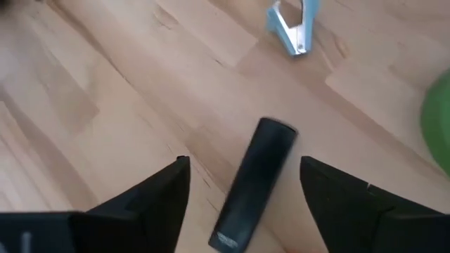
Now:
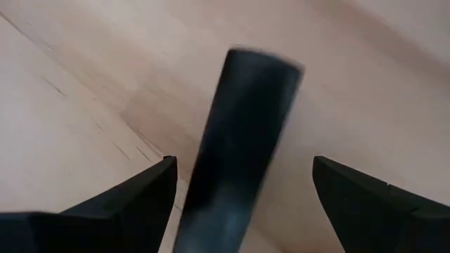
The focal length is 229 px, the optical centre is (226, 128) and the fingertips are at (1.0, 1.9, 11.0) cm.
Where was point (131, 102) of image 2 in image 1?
[191, 134]
